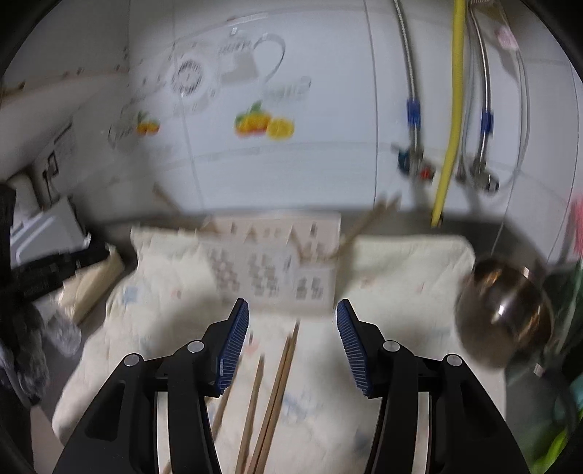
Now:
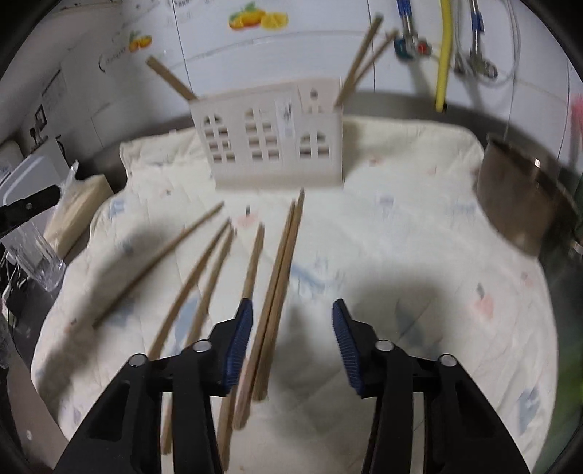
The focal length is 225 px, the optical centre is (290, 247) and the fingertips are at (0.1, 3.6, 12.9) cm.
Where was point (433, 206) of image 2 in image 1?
[411, 333]
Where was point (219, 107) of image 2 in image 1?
[225, 248]
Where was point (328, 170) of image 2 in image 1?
[321, 304]
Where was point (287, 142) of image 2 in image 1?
[285, 288]
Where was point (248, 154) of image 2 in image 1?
[251, 289]
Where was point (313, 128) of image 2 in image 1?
[310, 275]
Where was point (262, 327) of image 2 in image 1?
[260, 443]
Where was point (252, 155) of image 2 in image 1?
[254, 291]
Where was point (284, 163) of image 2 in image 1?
[282, 301]
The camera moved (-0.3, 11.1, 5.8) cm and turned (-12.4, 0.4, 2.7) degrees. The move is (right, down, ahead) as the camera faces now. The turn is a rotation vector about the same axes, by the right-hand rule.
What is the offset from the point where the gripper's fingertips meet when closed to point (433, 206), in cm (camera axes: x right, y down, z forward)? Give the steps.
In image 1: (411, 333)
Lens distortion: too large to triangulate
Depth ≈ 24.1 cm
Right of the camera ≈ 18.2 cm
Down from the camera ≈ -5.2 cm
Offset = (right, down, depth) - fingertips = (18.2, -5.2, 24.1) - (0.1, 3.6, 12.9) = (18.1, -8.8, 11.2) cm
Between the fingers? no
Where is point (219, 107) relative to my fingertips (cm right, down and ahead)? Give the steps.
In image 1: (225, 248)
Lens distortion: too large to triangulate
Depth ≈ 22.1 cm
Right of the camera ≈ -8.5 cm
Down from the camera ≈ -16.8 cm
Offset = (right, down, depth) - fingertips = (-8.5, -16.8, 22.1) - (0.1, 3.6, 12.9) = (-8.6, -20.4, 9.2) cm
Between the fingers? no
